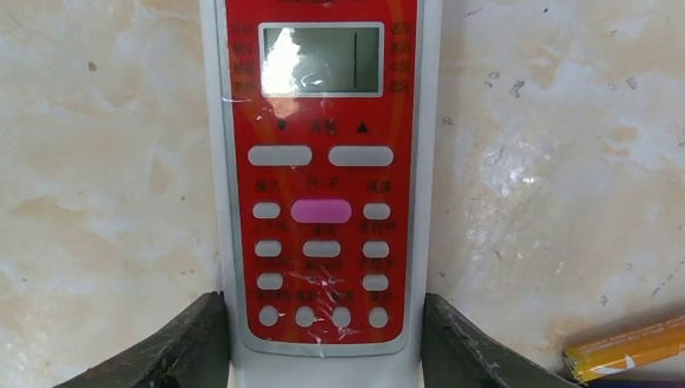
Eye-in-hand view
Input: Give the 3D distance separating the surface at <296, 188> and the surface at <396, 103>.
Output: Approx. 30 mm.
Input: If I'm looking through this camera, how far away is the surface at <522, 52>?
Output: Approx. 130 mm.
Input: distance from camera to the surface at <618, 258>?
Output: Approx. 143 mm.
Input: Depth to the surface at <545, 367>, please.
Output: Approx. 153 mm.
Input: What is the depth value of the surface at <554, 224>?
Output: Approx. 141 mm.
